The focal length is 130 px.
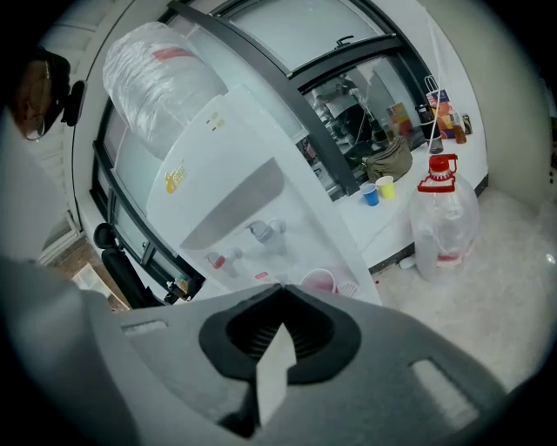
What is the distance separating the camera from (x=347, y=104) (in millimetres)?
633

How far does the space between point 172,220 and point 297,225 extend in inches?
8.54

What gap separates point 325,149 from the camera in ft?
1.99

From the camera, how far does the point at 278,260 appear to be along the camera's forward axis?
25.4 centimetres

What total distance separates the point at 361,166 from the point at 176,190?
0.76 meters

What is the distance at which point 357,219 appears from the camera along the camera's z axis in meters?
0.56

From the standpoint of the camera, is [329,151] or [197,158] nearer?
[197,158]

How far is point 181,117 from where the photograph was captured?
15.0 centimetres

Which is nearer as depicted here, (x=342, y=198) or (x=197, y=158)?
(x=197, y=158)

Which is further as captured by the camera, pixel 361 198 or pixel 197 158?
pixel 361 198

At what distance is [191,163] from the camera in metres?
0.14

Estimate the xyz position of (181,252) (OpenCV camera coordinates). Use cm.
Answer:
(-20.6, 6.4, 23.2)

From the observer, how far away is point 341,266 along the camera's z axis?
0.24 meters

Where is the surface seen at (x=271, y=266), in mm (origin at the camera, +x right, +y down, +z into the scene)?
(-18, 92, 262)

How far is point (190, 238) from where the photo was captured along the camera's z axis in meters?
0.21

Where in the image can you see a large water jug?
[445,217]

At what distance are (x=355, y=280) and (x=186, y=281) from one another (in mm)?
1646

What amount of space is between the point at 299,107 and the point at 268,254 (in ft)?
2.29
